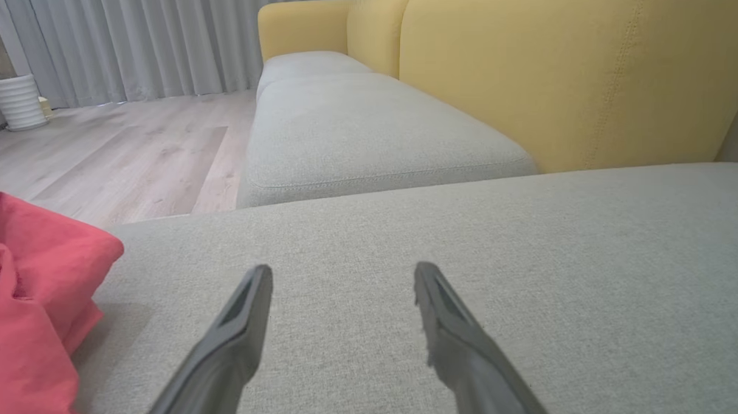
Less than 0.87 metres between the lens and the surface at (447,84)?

no

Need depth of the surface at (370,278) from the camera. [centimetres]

29.4 centimetres

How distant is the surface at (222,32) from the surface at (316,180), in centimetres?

340.6 centimetres

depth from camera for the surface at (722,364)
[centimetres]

21.9 centimetres

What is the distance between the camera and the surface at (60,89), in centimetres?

320.7 centimetres

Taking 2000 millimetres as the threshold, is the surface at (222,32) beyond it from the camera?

yes

